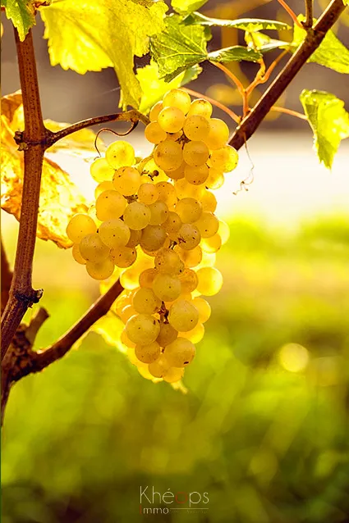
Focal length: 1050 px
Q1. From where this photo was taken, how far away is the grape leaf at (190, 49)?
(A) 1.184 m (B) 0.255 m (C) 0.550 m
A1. (C) 0.550 m

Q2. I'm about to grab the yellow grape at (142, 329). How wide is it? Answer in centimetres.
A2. 1.6 cm

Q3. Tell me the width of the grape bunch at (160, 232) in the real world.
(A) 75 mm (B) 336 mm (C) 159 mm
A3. (A) 75 mm

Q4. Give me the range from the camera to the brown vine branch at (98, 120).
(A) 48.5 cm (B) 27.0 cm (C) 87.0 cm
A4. (A) 48.5 cm

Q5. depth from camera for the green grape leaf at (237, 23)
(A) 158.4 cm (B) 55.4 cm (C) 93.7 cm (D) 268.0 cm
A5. (B) 55.4 cm

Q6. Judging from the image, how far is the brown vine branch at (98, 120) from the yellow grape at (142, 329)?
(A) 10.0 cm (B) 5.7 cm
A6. (A) 10.0 cm

